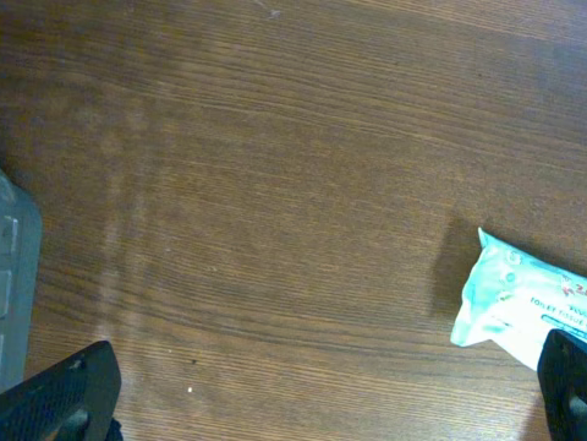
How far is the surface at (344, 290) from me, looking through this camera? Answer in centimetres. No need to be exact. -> Estimated at 29 cm.
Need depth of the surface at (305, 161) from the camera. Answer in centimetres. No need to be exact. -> Depth: 30 cm.
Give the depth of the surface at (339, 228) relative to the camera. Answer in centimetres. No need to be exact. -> Approximately 29 cm.
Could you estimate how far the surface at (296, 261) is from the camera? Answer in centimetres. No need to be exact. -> The depth is 29 cm.
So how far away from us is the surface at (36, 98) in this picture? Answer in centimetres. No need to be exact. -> It's 31 cm away.
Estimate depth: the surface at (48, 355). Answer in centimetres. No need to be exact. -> Maybe 28 cm.
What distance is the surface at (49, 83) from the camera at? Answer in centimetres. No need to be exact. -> It's 31 cm away.
